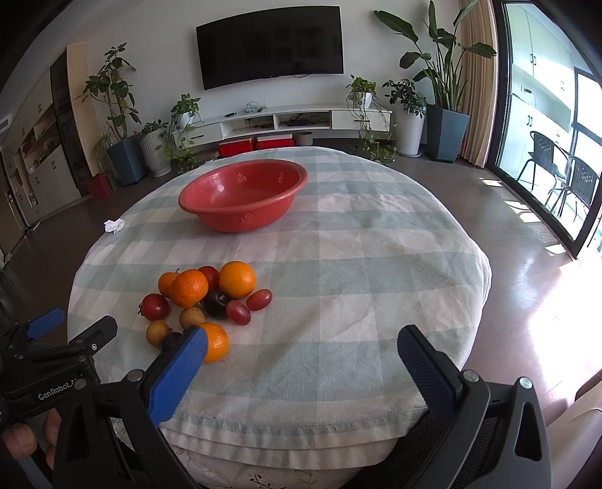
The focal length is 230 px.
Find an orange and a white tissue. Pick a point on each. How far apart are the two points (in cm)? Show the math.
Orange: pixel (237, 277), depth ≈ 22.1 cm
White tissue: pixel (117, 225), depth ≈ 35.8 cm
Offset across the image ≈ 32.6 cm
Depth offset = 35.8 - 22.1 = 13.7 cm
Distance = sqrt(offset across the image^2 + depth offset^2) = sqrt(32.6^2 + 13.7^2) = 35.4 cm
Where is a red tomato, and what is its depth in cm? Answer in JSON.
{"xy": [153, 306], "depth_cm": 20.7}
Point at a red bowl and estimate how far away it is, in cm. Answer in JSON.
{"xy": [245, 196], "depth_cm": 39.5}
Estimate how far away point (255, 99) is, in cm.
185.1
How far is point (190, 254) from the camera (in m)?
0.297
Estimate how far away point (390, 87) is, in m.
1.614
